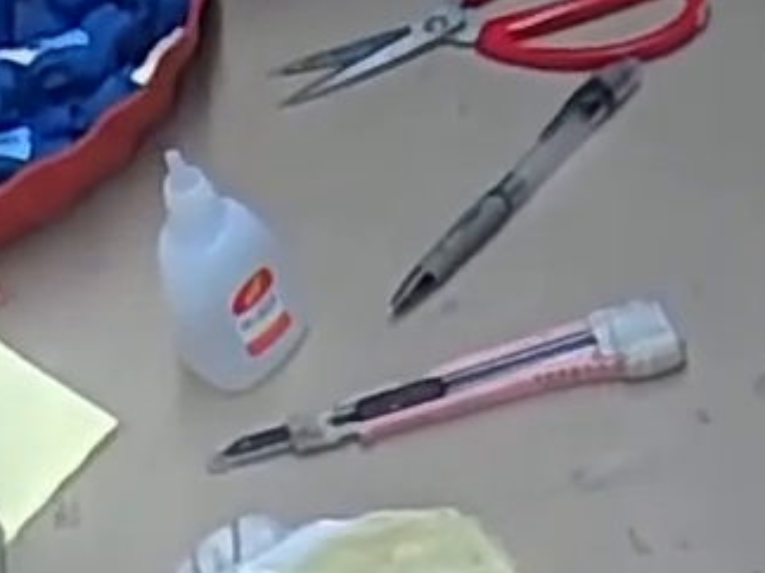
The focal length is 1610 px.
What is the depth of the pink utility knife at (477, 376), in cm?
50.9
